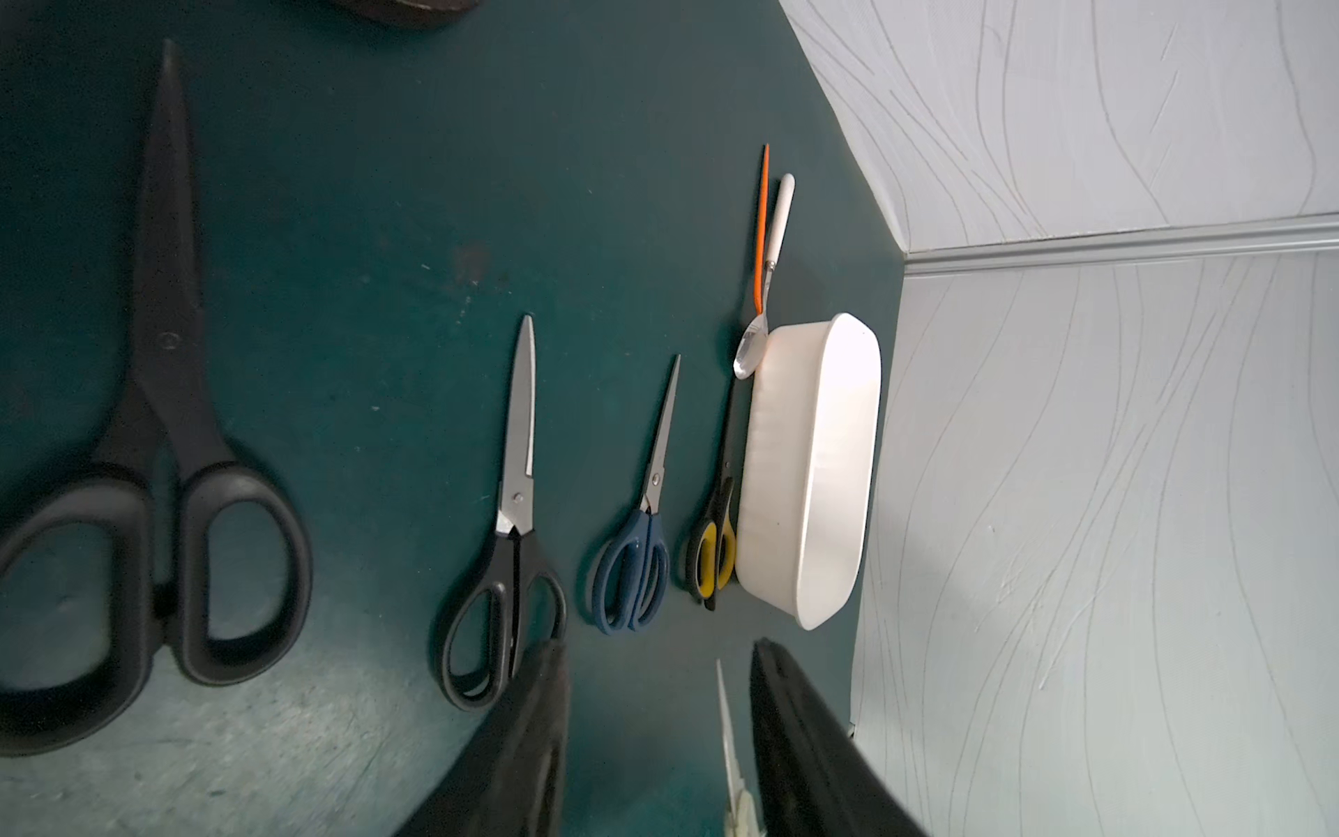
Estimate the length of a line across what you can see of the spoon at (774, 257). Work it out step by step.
Real size ≈ 16.3 cm
Opposite edges: (743, 378), (794, 185)
Apparent size = √((794 − 743)² + (378 − 185)²) = 200 px
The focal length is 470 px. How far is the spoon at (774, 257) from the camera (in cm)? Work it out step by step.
Depth = focal length × real size / apparent size = 470 × 16.3 / 200 = 38.3 cm
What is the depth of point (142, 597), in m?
0.13
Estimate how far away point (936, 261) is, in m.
0.76
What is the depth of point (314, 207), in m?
0.16
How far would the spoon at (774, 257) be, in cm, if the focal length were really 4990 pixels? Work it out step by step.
Depth = focal length × real size / apparent size = 4990 × 16.3 / 200 = 406.7 cm
